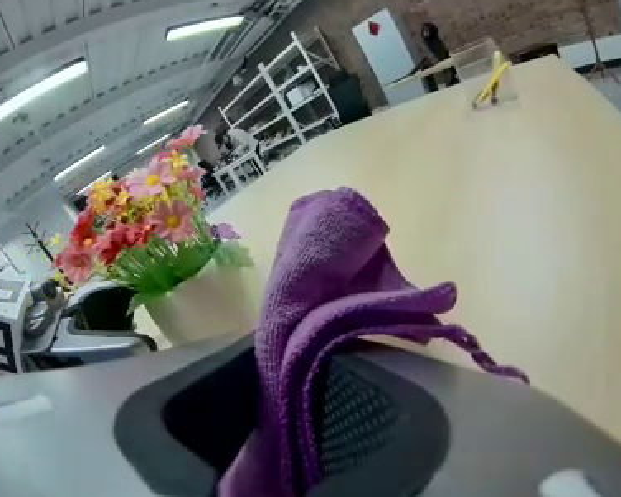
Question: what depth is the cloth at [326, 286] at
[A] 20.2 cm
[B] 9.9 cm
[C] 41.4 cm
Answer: [B] 9.9 cm

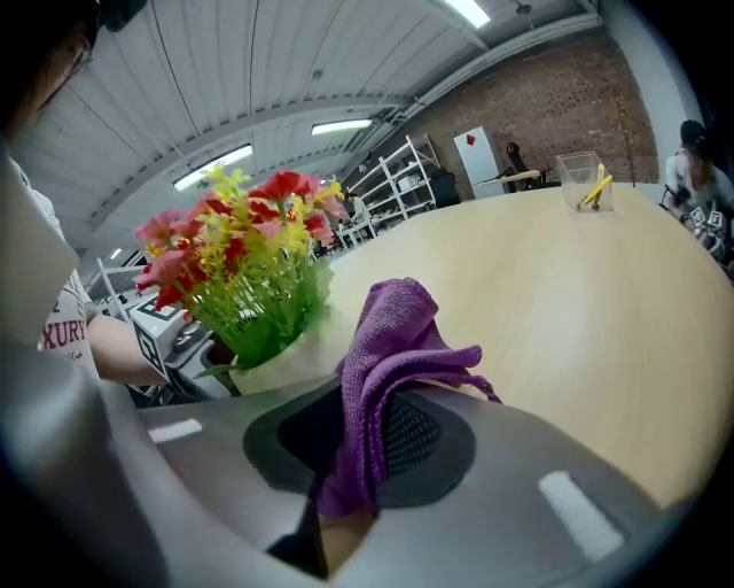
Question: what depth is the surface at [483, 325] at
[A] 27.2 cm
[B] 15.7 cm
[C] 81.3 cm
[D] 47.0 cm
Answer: [B] 15.7 cm

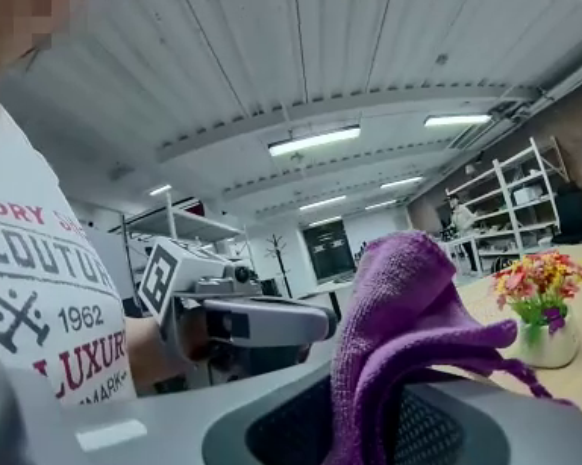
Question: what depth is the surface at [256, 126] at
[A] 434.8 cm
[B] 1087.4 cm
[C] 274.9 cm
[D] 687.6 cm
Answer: [C] 274.9 cm

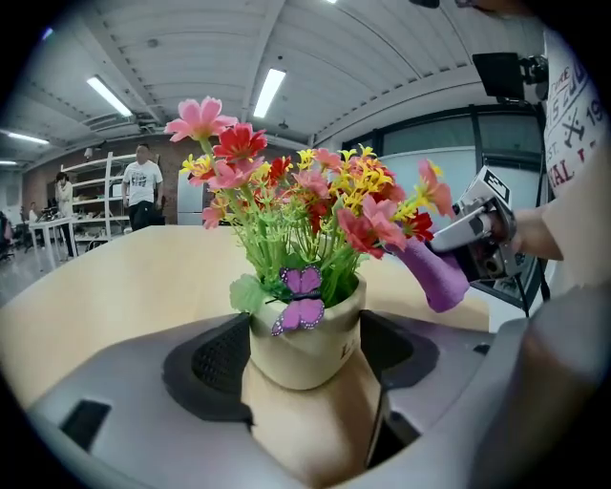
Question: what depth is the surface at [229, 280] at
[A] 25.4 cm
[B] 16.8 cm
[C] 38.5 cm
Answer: [A] 25.4 cm

